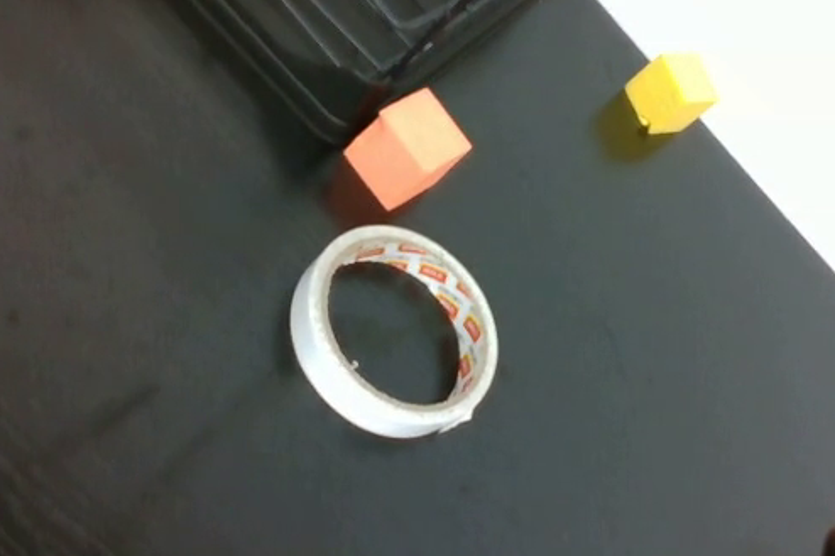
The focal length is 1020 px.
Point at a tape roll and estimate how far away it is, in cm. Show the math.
Pixel: (401, 249)
Edge pixels: (317, 256), (473, 412)
Size in the image = √((473 − 317)² + (412 − 256)²) = 221 px
True size ≈ 9.7 cm
Distance from the camera = focal length × true size / size in the image = 1020 × 9.7 / 221 = 44.8 cm
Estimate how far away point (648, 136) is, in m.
0.67
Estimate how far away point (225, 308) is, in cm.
42.9
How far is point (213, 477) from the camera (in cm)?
39.4
